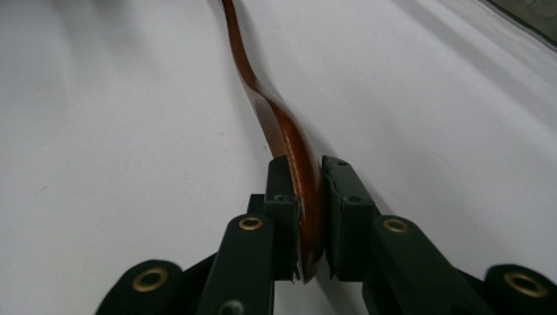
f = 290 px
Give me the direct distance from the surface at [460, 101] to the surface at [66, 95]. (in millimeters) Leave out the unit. 201
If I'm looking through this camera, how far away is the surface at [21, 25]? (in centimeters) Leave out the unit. 19.5
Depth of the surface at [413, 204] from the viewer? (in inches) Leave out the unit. 4.2
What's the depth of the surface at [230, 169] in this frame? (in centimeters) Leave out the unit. 12.4
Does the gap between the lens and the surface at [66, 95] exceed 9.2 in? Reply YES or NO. NO
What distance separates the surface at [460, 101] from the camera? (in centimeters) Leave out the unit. 11.9
